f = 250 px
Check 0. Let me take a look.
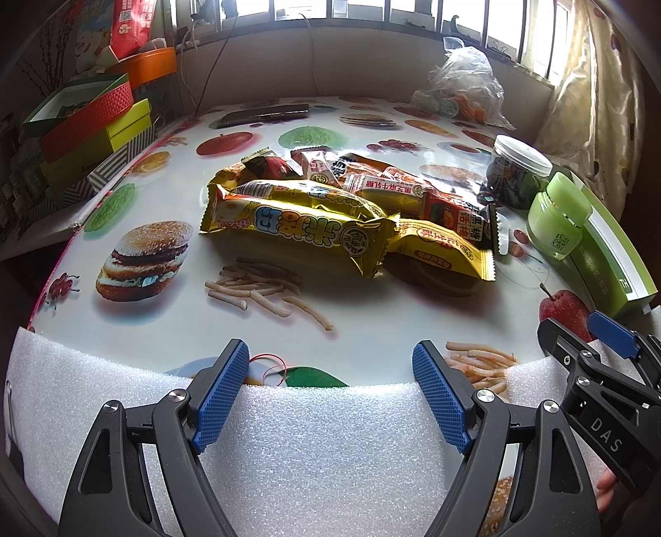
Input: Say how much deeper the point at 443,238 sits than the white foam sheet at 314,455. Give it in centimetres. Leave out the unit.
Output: 5.6
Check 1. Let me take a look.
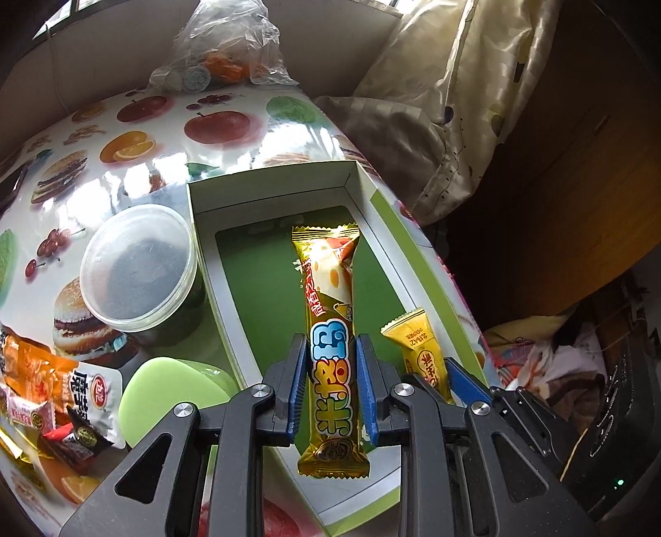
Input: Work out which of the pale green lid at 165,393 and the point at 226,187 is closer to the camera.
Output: pale green lid at 165,393
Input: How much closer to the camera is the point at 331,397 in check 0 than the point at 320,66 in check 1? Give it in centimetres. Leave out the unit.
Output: 33.1
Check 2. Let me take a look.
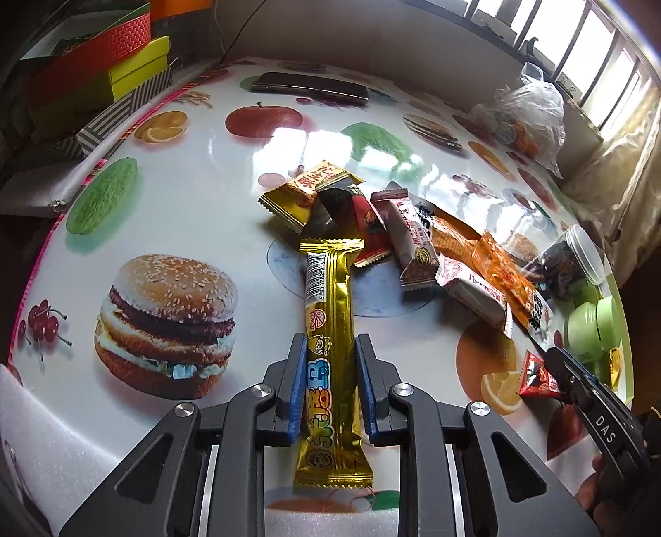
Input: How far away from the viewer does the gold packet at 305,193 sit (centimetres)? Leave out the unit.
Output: 15.2
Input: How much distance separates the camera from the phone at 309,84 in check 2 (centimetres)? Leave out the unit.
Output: 27.6
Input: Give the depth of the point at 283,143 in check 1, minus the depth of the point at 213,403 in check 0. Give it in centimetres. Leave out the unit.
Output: 18.1
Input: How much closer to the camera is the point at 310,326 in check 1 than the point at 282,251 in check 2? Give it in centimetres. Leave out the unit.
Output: 3.8
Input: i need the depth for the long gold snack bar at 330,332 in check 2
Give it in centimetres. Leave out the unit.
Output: 11.1
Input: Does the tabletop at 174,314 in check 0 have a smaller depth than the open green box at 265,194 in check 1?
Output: yes
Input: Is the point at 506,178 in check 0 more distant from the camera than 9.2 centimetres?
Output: yes
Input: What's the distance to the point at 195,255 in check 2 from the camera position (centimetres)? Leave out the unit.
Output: 13.9
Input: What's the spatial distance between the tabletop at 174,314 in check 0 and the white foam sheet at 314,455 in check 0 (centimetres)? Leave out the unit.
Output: 11.1
